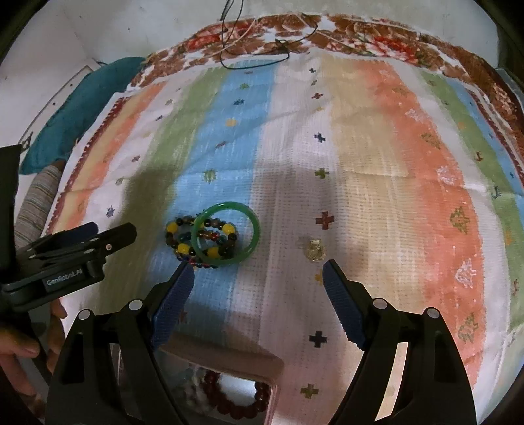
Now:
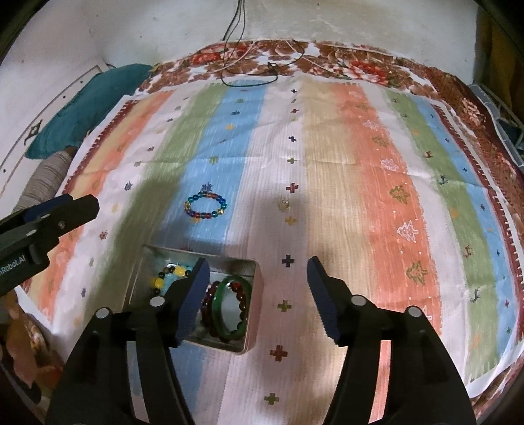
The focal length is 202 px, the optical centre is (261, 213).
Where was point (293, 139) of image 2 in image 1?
[321, 138]
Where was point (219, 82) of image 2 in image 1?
[219, 66]
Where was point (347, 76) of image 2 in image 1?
[372, 52]
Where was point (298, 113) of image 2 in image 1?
[322, 100]
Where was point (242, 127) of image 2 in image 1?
[248, 122]
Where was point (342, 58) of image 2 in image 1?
[363, 32]
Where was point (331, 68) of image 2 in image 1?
[351, 43]
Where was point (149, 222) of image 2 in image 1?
[133, 268]
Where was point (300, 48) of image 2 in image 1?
[312, 22]
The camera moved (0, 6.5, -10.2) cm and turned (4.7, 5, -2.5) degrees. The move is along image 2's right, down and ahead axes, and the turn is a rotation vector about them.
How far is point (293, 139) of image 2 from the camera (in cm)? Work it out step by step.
In image 1: (321, 138)
Lens distortion: too large to triangulate
Estimated depth ≈ 35.8 cm
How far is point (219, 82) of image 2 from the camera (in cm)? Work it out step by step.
In image 1: (219, 66)
Lens distortion: too large to triangulate
Estimated depth ≈ 56.1 cm
